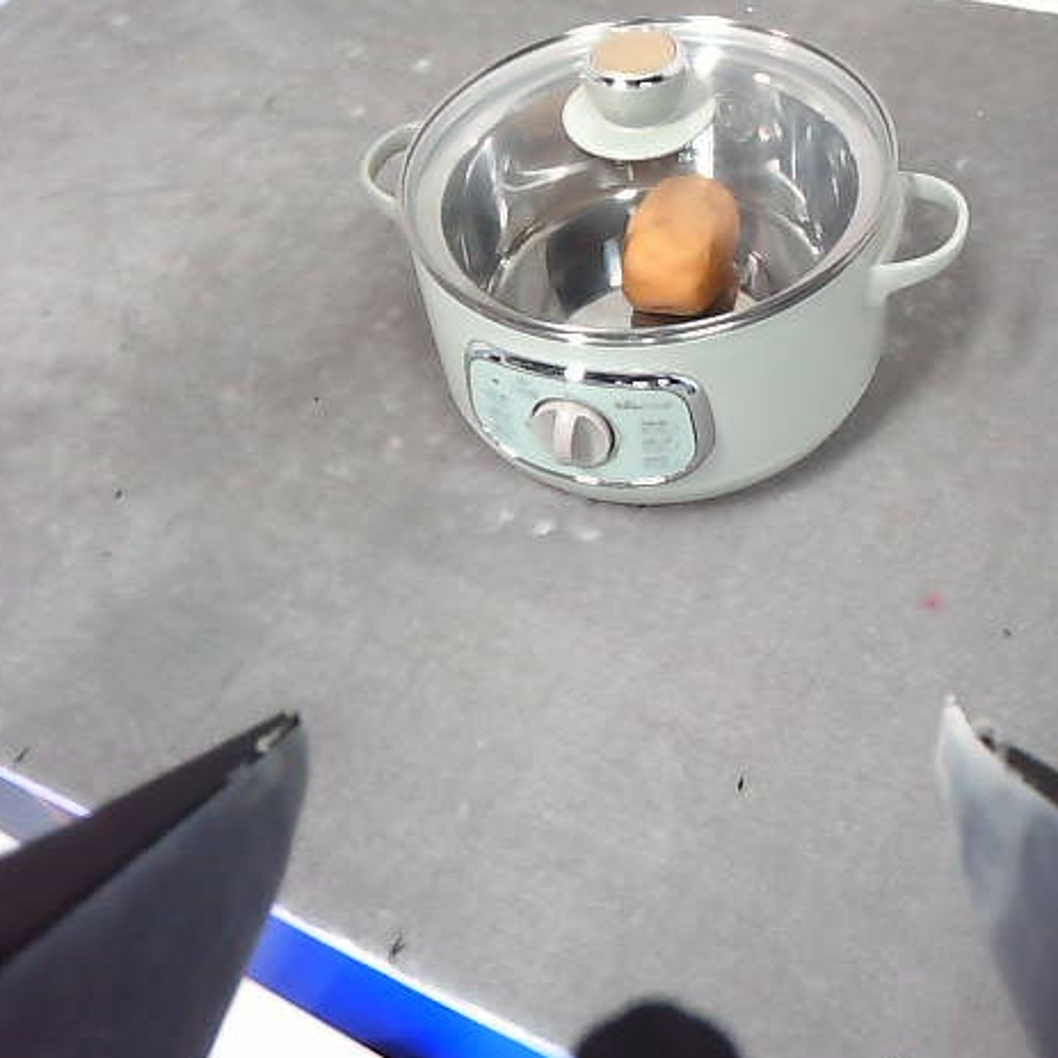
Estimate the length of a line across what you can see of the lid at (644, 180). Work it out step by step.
Real size ≈ 23.6 cm
Edge pixels: (404, 201), (893, 160)
Size in pixels = √((893 − 404)² + (201 − 160)²) = 491 px
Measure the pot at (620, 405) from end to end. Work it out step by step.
Real size ≈ 24.8 cm
Edge pixels: (450, 386), (886, 110)
Size in pixels = √((886 − 450)² + (386 − 110)²) = 516 px
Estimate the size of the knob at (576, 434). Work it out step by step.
Real size ≈ 3.9 cm
Edge pixels: (531, 420), (611, 446)
Size in pixels = √((611 − 531)² + (446 − 420)²) = 84 px
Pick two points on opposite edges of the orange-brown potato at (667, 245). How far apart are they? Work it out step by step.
Real size ≈ 5.8 cm
Edge pixels: (624, 245), (734, 245)
Size in pixels = 734 − 624 = 110 px
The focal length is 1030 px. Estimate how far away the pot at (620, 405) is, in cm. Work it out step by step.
Depth = focal length × real size / size in pixels = 1030 × 24.8 / 516 = 49.5 cm
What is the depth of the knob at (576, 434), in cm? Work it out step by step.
Depth = focal length × real size / size in pixels = 1030 × 3.9 / 84 = 47.8 cm
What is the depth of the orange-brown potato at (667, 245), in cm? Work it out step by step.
Depth = focal length × real size / size in pixels = 1030 × 5.8 / 110 = 54.3 cm
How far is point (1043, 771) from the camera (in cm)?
11.6
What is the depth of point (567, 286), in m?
0.60
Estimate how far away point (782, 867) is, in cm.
43.6
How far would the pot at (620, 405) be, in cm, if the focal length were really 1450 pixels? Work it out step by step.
Depth = focal length × real size / size in pixels = 1450 × 24.8 / 516 = 69.7 cm
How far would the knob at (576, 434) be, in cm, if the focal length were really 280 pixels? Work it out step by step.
Depth = focal length × real size / size in pixels = 280 × 3.9 / 84 = 13.0 cm
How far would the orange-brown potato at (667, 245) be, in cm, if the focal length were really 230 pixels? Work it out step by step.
Depth = focal length × real size / size in pixels = 230 × 5.8 / 110 = 12.1 cm
